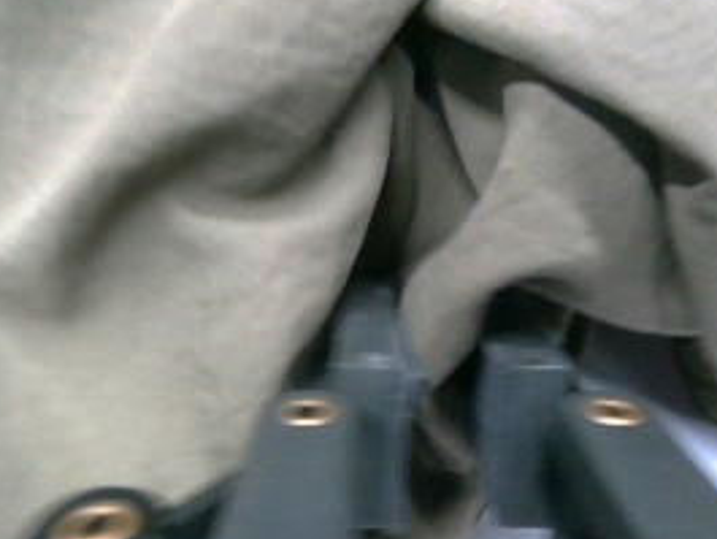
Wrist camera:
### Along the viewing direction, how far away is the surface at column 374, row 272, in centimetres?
11.4 centimetres

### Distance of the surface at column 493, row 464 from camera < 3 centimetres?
No

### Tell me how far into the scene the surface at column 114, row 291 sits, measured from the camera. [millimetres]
112 millimetres

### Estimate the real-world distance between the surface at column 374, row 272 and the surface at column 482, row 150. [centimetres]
3.3 centimetres

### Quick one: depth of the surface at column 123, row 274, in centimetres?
11.0 centimetres

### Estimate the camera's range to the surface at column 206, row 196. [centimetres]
9.8 centimetres

